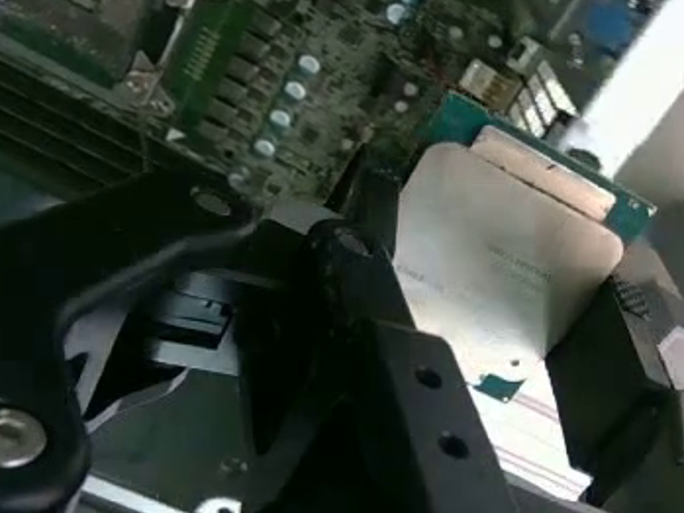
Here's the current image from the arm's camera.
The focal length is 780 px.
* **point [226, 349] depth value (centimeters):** 11.2
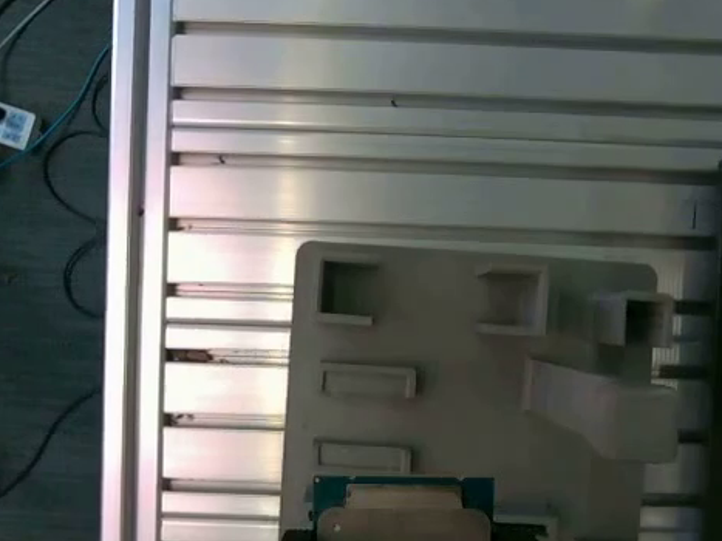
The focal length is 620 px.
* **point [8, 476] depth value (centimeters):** 116.7
